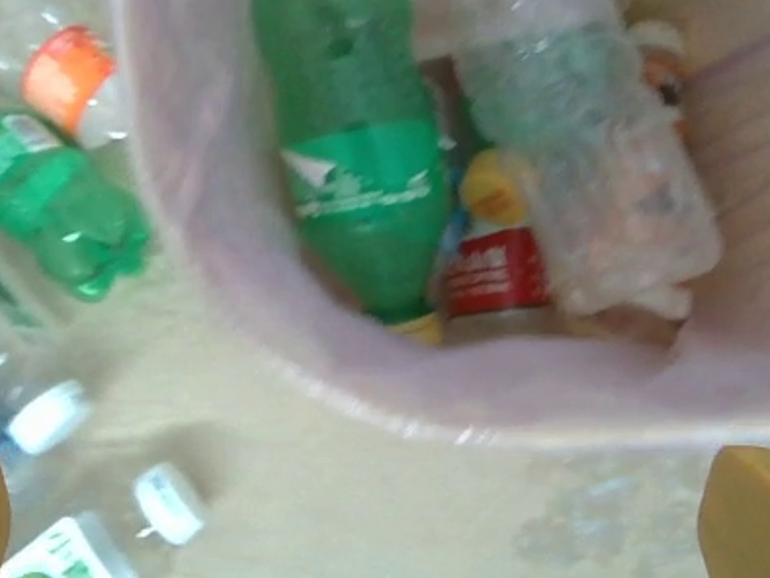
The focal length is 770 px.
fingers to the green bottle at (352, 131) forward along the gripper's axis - 7.6 inches
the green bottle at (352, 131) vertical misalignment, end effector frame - down by 1.2 inches
